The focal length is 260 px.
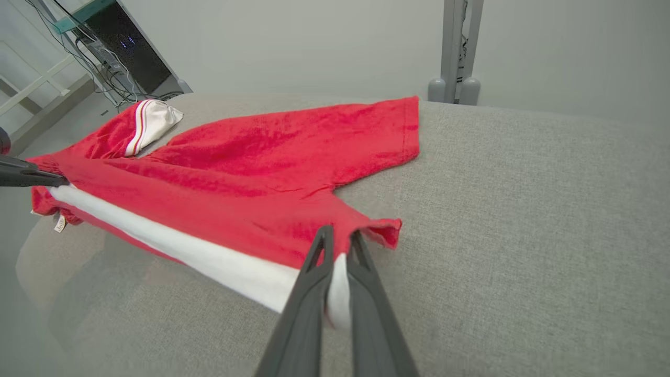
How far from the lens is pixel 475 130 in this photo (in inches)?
12.61

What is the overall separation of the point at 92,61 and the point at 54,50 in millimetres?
719

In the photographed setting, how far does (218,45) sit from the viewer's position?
771mm

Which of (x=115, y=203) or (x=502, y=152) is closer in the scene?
(x=115, y=203)

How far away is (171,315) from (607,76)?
761 millimetres

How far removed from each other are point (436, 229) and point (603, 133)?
0.238m

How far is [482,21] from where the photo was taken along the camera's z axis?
0.467m

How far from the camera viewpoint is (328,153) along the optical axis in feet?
1.024

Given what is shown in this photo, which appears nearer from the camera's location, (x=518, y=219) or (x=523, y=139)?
(x=518, y=219)

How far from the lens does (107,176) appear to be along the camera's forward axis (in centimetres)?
21.3

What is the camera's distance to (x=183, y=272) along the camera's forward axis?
0.911 ft

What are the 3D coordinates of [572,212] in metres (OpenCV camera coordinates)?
(0.215, 0.023, 0.228)

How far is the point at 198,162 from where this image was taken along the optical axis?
31.5 centimetres

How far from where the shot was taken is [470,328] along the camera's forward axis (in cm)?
18.9

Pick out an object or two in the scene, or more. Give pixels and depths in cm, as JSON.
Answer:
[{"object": "garment", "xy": [251, 167], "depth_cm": 32.3}]

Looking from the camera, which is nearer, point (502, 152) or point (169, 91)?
point (502, 152)

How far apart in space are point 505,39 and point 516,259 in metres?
0.458

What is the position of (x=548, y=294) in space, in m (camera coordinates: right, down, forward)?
(0.163, 0.082, 0.192)
